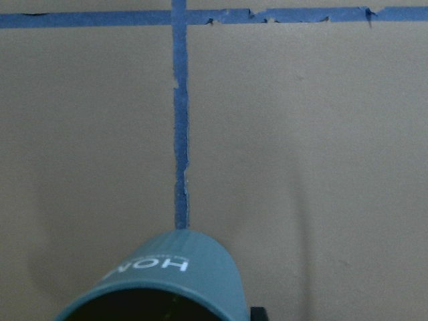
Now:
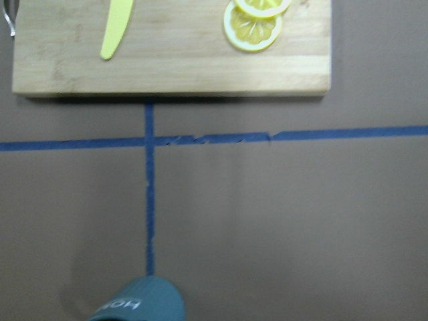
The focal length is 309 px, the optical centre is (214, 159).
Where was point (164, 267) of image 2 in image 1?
[204, 217]
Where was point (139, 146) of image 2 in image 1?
[162, 25]
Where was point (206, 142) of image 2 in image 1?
[272, 19]
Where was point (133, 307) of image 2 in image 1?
[181, 268]
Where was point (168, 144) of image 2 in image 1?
[210, 21]
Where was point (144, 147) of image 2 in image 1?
[170, 26]
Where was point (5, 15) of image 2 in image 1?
out of view
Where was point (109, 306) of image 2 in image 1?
[130, 267]
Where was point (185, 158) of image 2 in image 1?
[238, 44]
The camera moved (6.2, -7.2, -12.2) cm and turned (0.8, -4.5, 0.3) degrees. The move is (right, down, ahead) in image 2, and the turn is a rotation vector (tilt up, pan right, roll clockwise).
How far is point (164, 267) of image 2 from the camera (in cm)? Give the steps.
In image 1: (204, 217)
Lens distortion: small
Without the rotation = (204, 217) rotated by (-0.8, 4.5, -0.3) degrees = (229, 222)
Disparity in x = 229 - 164 = 65 px
Pixels from centre = 229 - 214 = 15 px
Depth = (focal length * move right - pixels from centre * move ahead) / disparity = (309 * 6.2 - 15 * (-12.2)) / 65 = (1915.8 - (-183)) / 65 = 2098.8 / 65 = 32.3 cm
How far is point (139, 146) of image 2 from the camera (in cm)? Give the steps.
In image 1: (162, 25)
Lens distortion: small
Without the rotation = (162, 25) rotated by (-0.8, 4.5, -0.3) degrees = (186, 32)
Disparity in y = 32 - 146 = -114 px
Pixels from centre = 32 - 159 = -127 px
Depth = (focal length * move down - pixels from centre * move ahead) / disparity = (309 * (-7.2) - (-127) * (-12.2)) / (-114) = (-2224.8 - 1549.4) / (-114) = -3774.2 / (-114) = 33.1 cm
